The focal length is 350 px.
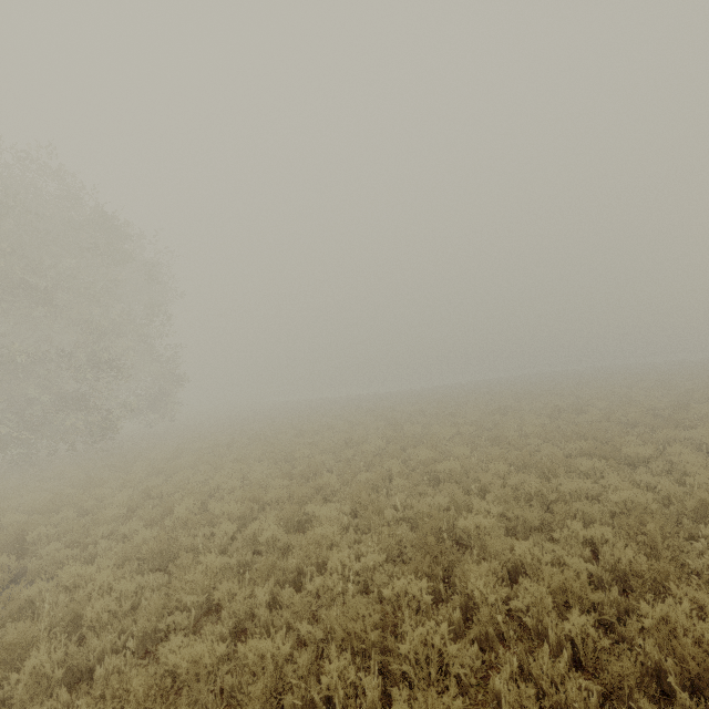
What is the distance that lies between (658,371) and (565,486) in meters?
32.7

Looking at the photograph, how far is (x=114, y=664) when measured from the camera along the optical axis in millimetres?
4289

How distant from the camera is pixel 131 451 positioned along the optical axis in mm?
21094

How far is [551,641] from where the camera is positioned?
397 cm

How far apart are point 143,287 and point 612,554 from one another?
105ft

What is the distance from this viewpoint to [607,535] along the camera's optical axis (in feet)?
19.0

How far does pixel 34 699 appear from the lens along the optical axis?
403cm

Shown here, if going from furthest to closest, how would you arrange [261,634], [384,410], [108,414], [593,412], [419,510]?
[384,410] → [108,414] → [593,412] → [419,510] → [261,634]

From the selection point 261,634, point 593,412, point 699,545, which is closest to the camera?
point 261,634

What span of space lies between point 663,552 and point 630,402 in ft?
47.7

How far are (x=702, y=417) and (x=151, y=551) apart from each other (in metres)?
18.5

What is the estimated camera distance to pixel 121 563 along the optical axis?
7117 millimetres

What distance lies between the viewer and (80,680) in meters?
4.54

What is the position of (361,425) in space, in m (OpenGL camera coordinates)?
(0.40, -3.98, -19.73)

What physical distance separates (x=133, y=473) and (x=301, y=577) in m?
11.3

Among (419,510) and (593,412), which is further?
(593,412)

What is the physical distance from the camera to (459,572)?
5.24m

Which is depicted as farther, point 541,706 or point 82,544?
point 82,544

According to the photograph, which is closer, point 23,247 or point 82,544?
point 82,544

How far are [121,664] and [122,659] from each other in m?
0.10

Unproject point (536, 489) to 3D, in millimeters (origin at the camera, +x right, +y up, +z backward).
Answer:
(3940, -2910, -7664)

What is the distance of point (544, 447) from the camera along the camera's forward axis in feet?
37.3
